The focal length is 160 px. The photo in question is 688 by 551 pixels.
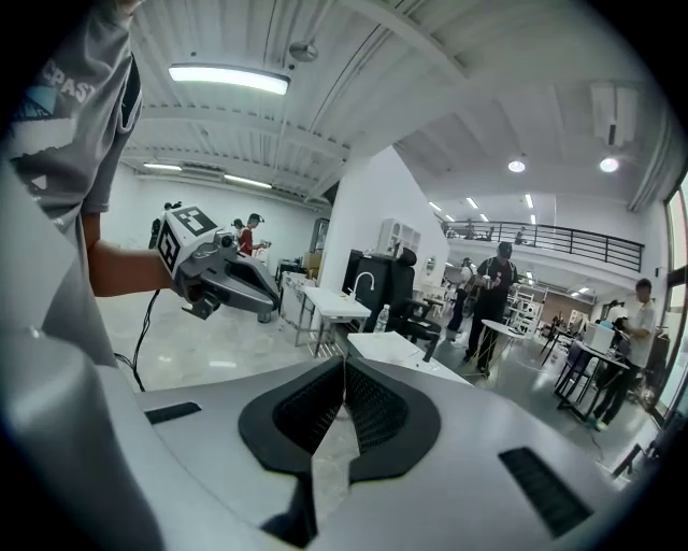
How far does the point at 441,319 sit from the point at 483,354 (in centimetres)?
217.3

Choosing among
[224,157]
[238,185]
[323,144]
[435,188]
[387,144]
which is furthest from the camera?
[435,188]

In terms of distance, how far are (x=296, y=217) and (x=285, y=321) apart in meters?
3.410

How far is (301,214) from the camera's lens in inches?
181.82

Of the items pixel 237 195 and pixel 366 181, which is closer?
pixel 366 181

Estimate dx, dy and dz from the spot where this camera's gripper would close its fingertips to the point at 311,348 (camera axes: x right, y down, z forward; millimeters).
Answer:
(-434, 890, 1858)

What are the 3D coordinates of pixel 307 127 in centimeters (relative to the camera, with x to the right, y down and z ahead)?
(-51.8, -204.2, 175.9)

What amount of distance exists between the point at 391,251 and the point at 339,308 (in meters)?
1.204

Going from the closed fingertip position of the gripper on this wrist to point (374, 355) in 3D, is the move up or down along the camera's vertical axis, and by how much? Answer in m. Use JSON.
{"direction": "down", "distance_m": 0.382}

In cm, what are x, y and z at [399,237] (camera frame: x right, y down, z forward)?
(112.9, -79.1, 325.9)

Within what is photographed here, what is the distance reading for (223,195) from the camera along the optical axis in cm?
360.1

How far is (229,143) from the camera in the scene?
6.998 feet

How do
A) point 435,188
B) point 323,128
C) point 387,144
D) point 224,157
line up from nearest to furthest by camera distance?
point 387,144
point 323,128
point 224,157
point 435,188

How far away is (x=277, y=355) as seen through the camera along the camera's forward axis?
1650mm

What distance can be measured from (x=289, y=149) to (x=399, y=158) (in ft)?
7.654

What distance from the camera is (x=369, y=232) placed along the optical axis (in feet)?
10.157

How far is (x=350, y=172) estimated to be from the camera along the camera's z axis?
196.2cm

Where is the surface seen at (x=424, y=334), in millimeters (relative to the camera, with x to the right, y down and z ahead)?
(715, 538, 1345)

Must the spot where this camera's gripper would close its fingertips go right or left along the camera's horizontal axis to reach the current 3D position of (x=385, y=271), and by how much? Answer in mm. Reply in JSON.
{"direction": "right", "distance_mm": 463}

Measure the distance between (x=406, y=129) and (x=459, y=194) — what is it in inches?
221.14

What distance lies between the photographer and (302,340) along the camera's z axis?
2.067m

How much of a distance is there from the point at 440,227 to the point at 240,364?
5.024 metres

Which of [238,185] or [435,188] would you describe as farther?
[435,188]

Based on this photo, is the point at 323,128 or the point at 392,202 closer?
the point at 323,128

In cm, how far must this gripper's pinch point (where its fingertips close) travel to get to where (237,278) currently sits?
16.6

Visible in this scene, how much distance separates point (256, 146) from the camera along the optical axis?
2302mm

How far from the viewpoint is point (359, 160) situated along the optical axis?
1904 millimetres
